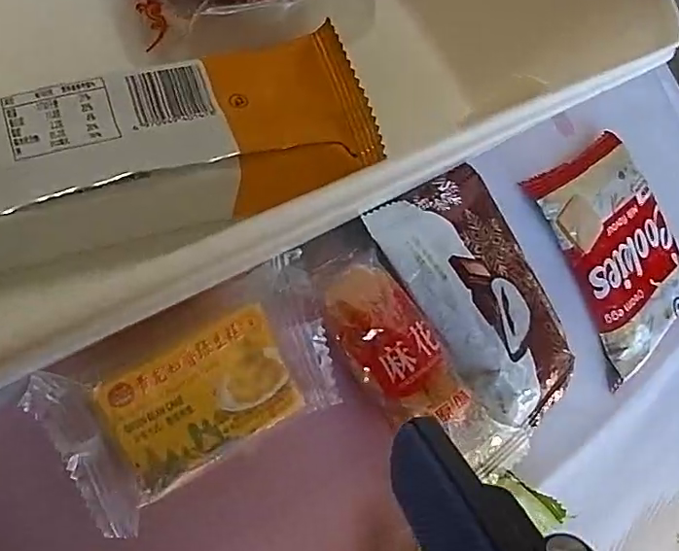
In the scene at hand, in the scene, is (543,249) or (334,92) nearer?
(334,92)

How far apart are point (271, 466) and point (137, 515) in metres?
0.059

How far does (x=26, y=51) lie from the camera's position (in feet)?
0.780

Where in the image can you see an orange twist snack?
[394, 350]

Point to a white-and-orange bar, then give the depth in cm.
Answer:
(102, 159), 21.4 cm

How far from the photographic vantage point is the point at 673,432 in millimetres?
359

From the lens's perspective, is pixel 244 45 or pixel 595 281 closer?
pixel 244 45

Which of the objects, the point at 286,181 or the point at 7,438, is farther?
the point at 286,181

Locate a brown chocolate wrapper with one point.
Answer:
(481,276)

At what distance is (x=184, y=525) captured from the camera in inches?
8.59

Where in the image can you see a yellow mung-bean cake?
(195, 397)

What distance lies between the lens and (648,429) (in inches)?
13.66

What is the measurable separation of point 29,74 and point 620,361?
14.02 inches

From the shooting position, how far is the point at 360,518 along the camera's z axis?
0.253 metres

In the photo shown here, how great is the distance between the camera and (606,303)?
0.332 metres

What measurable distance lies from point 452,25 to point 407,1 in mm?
34

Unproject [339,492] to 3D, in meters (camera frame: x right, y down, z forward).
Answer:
(0.003, 0.094, 0.251)

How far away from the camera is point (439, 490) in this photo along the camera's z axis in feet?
0.322

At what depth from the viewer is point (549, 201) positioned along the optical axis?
33.5 cm

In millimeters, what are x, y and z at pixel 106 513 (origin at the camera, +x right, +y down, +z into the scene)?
(-84, 92, 203)

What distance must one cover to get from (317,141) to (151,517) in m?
0.172
